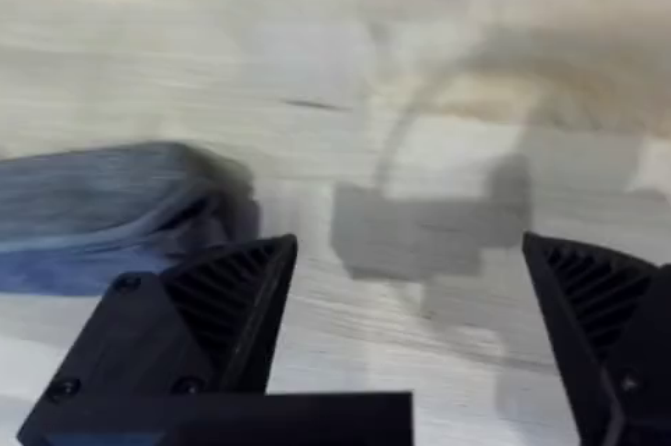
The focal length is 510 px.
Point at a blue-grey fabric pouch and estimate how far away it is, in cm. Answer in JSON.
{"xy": [70, 218], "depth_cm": 26.0}
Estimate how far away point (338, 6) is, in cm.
27.5
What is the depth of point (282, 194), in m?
0.30
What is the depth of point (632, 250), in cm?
27.0
